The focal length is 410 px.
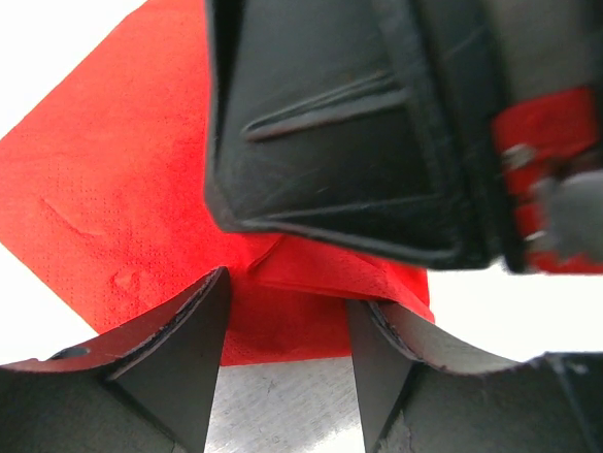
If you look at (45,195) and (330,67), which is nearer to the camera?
(330,67)

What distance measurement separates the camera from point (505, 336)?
0.529 ft

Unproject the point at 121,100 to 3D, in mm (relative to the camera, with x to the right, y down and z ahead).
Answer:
(-71, -49, 158)

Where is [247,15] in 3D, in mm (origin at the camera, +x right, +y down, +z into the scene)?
(-9, -37, 70)

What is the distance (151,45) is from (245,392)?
0.140 metres

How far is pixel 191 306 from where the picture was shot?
10.3cm

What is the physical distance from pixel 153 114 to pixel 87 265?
63 millimetres

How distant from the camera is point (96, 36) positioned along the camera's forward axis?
16.0cm

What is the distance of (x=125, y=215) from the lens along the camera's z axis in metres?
0.155

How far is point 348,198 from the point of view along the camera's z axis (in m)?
0.075

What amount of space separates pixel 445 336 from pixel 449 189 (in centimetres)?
4.8

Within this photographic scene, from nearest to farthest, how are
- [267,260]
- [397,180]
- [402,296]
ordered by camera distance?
[397,180]
[402,296]
[267,260]

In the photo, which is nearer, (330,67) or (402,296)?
(330,67)

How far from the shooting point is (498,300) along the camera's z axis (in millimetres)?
162

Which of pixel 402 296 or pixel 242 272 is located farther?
pixel 242 272

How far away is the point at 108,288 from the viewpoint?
152 mm

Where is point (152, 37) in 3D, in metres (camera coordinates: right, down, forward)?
(-0.060, -0.075, 0.161)

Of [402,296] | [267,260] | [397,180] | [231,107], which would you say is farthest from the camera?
[267,260]

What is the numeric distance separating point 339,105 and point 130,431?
62mm

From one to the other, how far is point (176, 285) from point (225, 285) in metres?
0.025

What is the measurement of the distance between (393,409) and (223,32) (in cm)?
7.5

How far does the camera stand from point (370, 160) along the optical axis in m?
0.067

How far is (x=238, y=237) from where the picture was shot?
0.156m
